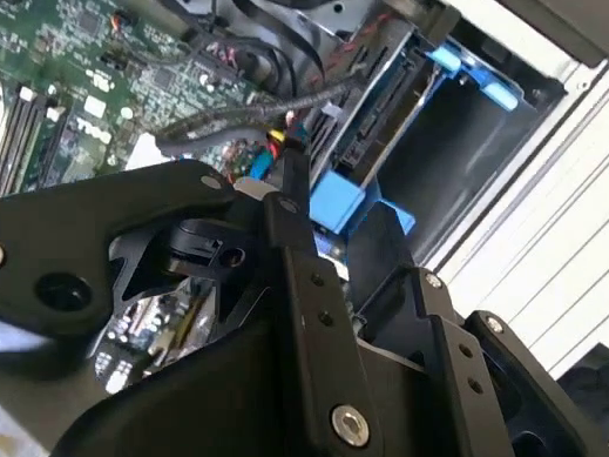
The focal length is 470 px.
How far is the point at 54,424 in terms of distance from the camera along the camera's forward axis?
62 mm

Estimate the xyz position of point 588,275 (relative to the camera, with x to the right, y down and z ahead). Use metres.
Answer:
(0.259, 0.043, 0.414)

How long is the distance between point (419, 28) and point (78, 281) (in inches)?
5.36

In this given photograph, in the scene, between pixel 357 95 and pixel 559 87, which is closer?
pixel 559 87

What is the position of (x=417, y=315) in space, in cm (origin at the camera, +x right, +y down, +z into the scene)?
(2.7, 2.1, 11.2)

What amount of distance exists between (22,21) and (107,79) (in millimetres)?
65

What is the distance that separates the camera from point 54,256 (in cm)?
7.1

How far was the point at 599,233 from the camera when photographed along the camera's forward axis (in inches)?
15.51

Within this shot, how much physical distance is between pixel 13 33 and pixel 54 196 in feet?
1.041

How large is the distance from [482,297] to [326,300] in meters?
0.382

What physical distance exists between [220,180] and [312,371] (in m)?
0.060

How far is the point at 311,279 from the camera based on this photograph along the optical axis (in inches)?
3.64

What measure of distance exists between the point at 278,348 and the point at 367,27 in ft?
0.679

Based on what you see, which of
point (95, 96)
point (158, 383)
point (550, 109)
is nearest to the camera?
point (158, 383)

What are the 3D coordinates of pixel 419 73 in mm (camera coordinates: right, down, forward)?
(51, -68, 201)

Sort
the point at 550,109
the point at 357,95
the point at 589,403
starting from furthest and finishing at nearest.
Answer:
the point at 589,403
the point at 357,95
the point at 550,109

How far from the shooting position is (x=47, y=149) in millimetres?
351

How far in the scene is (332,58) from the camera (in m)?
0.280

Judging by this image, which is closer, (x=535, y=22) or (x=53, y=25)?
(x=535, y=22)

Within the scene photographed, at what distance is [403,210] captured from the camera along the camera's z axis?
22.7 centimetres

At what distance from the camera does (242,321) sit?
10.2 cm

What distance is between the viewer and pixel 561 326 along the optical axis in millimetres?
443

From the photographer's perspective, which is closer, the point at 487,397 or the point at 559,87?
the point at 487,397
